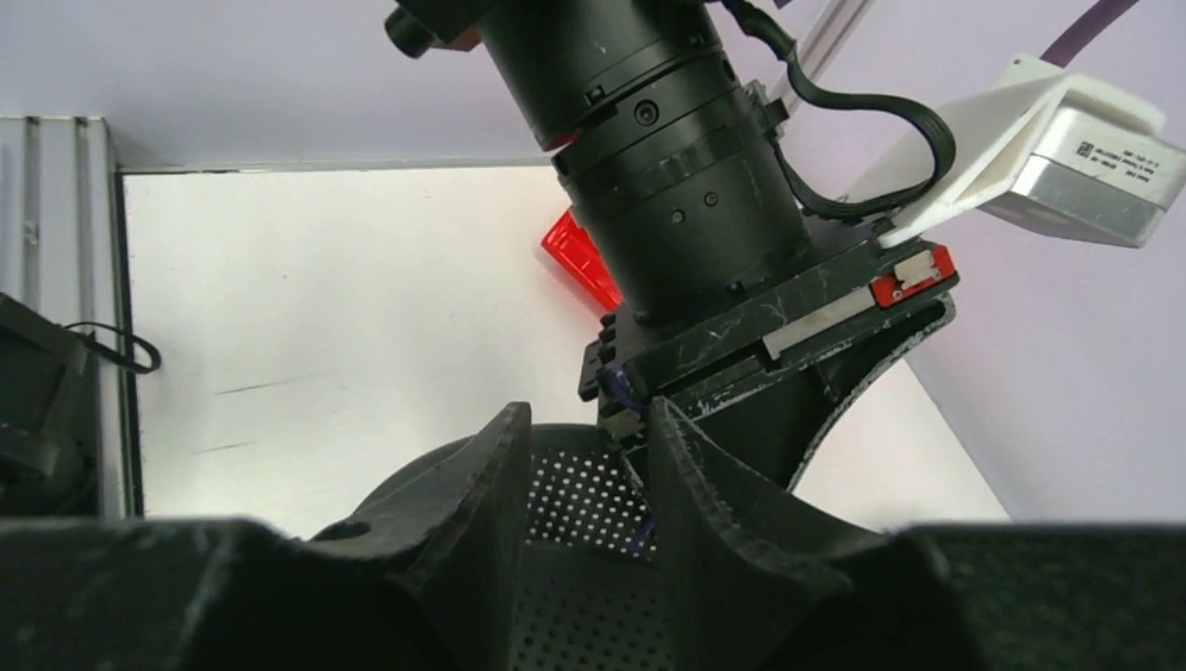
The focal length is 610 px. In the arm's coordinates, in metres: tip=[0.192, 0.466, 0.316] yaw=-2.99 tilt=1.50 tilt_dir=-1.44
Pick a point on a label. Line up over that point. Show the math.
Label: pixel (1105, 147)
Going straight down, the gripper lands at: (445, 626)
Error right in the picture ≈ 0.106 m
Error up in the picture ≈ 0.051 m
Picture right, in the arm's axes = (cos(yaw), sin(yaw)) = (cos(-2.99), sin(-2.99)) = (-0.989, -0.151)
Picture up, in the arm's axes = (-sin(yaw), cos(yaw)) = (0.151, -0.989)
Move = error right × picture right + error up × picture up = 0.106 × (-0.989, -0.151) + 0.051 × (0.151, -0.989) = (-0.097, -0.066) m
Target = tip + move = (0.192, 0.466) + (-0.097, -0.066) = (0.095, 0.400) m
Distance to move = √((-0.097)² + (-0.066)²) = 0.117 m
Lined up to begin with (within 0.02 m)? 0.117 ≥ 0.02, so no
